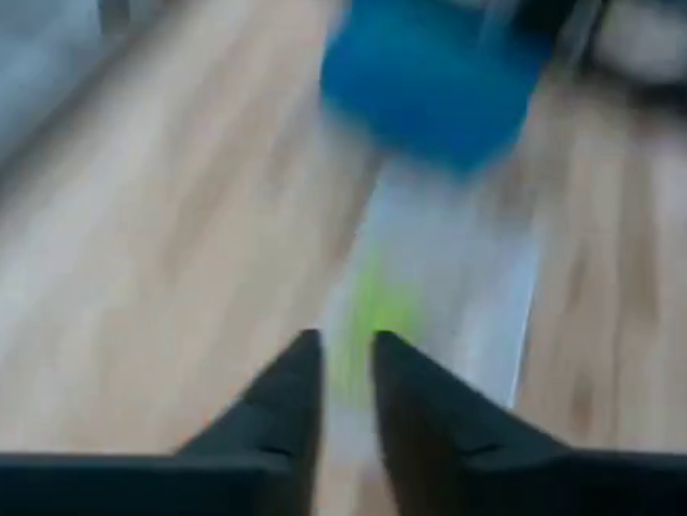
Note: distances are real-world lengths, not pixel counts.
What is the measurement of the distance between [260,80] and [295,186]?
109 mm

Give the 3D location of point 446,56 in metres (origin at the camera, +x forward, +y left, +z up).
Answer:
(0.405, -0.080, 0.157)

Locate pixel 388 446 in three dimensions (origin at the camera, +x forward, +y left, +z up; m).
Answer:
(0.090, -0.008, -0.033)

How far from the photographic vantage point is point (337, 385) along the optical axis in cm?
33.4

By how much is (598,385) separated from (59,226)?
0.410 meters

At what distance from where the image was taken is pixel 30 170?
1.091 feet

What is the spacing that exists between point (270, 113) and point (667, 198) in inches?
15.77

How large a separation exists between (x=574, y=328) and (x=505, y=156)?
167mm

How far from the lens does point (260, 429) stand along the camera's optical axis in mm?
62

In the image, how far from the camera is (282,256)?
36.5cm

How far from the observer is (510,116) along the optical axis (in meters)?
0.431

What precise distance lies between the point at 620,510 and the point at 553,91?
579 mm

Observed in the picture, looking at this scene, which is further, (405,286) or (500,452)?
(405,286)

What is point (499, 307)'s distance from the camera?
15.89 inches

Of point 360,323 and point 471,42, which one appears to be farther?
point 471,42

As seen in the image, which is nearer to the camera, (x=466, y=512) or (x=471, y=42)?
(x=466, y=512)

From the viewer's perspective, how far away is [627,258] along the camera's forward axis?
1.544ft

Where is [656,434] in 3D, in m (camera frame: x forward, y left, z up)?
(0.396, -0.237, -0.134)

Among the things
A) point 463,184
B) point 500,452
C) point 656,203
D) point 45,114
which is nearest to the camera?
point 500,452

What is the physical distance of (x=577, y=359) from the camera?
0.404 metres

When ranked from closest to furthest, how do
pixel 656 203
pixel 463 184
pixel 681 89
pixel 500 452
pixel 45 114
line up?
pixel 500 452, pixel 45 114, pixel 463 184, pixel 656 203, pixel 681 89

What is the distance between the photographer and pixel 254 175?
388mm

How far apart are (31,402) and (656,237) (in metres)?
0.529
